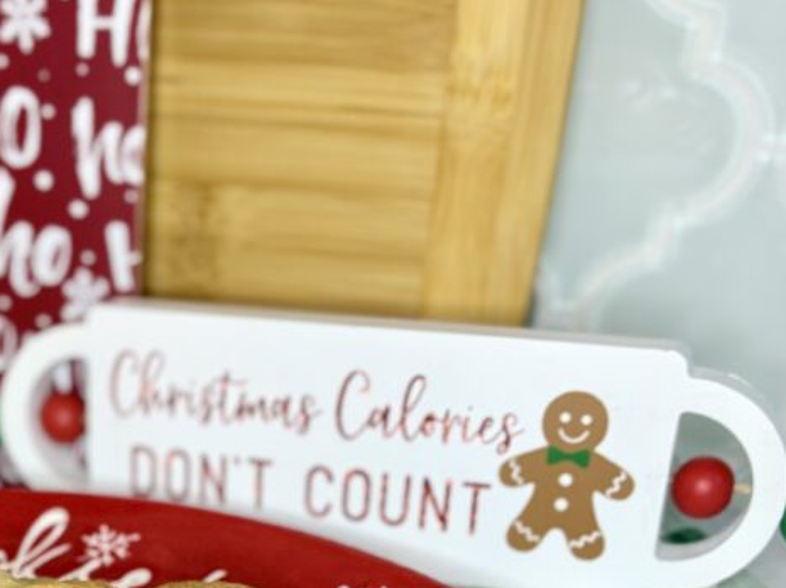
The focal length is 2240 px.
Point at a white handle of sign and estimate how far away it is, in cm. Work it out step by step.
Position in the image: (27, 409)
Endpoints: (38, 490), (43, 330)
Apparent span = √((43 - 38)² + (490 - 330)²) = 160 px
True span ≈ 4.8 cm
Depth = focal length × true span / apparent span = 2240 × 4.8 / 160 = 67.2 cm
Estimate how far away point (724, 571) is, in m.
0.631
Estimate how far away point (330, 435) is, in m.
0.646
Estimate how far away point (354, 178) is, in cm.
65.0
